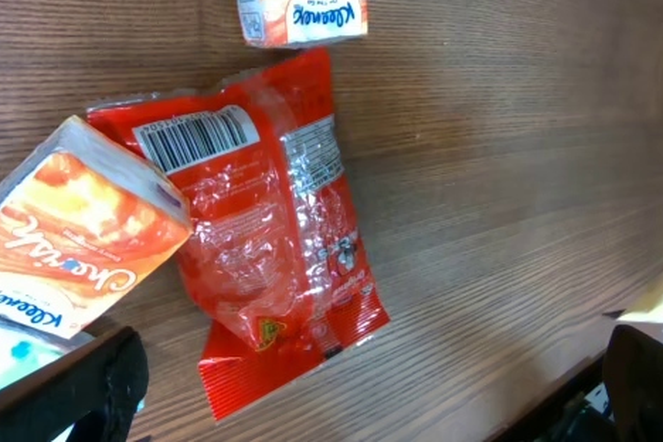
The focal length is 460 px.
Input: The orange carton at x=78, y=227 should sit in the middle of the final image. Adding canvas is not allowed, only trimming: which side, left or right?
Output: right
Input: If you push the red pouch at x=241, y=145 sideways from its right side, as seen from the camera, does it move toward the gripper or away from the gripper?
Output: away from the gripper
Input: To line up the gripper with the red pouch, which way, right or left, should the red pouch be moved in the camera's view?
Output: right
